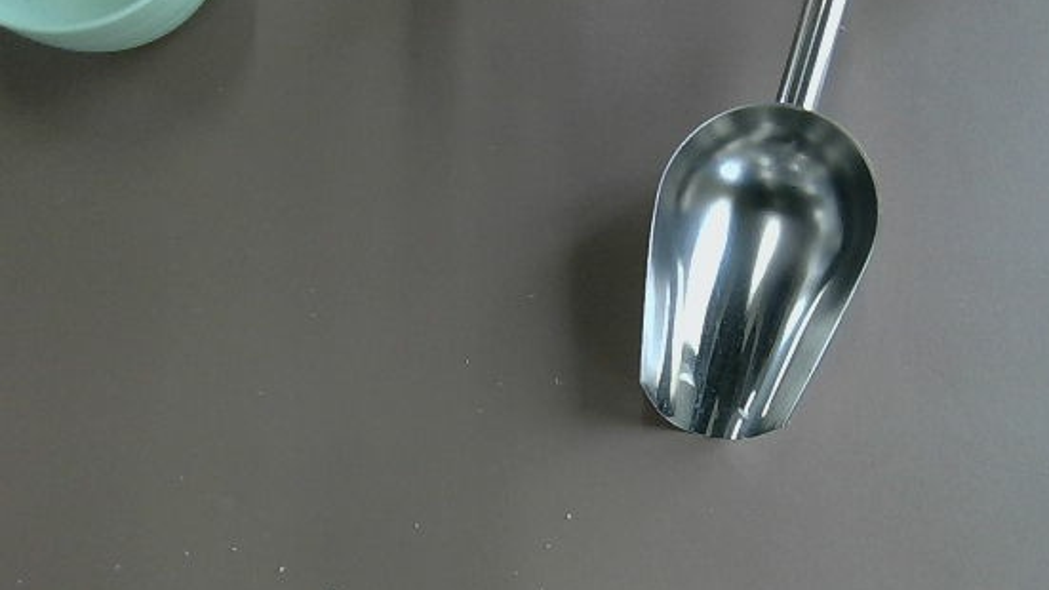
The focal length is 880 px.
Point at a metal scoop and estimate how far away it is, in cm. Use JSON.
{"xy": [768, 212], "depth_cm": 40.1}
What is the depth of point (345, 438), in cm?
41.2
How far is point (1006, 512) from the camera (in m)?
0.40
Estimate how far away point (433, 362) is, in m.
0.42
